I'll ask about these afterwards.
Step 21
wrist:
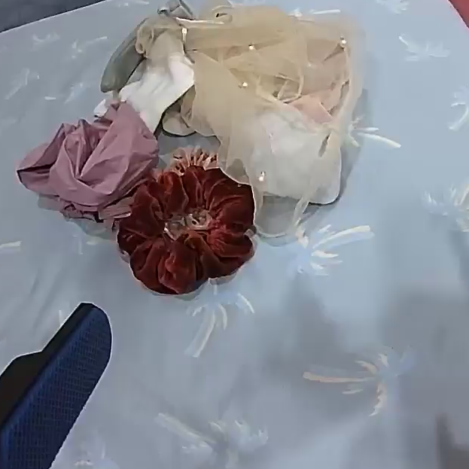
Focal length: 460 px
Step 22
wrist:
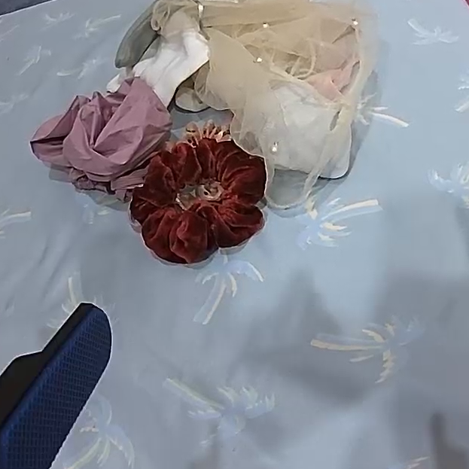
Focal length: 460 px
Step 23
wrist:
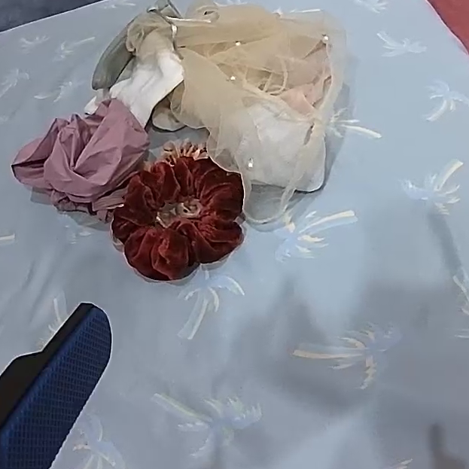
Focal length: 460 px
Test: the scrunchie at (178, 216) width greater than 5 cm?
Yep.
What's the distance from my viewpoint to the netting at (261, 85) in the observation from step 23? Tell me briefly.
It's roughly 30.3 cm from the lens.
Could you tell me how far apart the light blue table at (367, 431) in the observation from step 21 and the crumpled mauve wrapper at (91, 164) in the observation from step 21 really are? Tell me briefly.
Roughly 22.0 cm.
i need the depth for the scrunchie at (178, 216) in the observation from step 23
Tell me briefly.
Somewhere near 28.7 cm.
